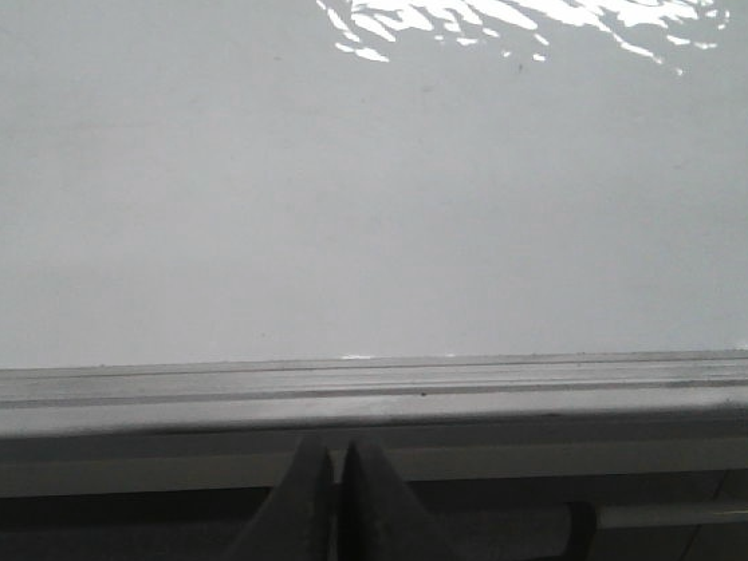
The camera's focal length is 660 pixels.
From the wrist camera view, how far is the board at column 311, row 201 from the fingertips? 10.0 cm
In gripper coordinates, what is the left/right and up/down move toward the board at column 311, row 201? left: 0.6 cm and up: 2.9 cm
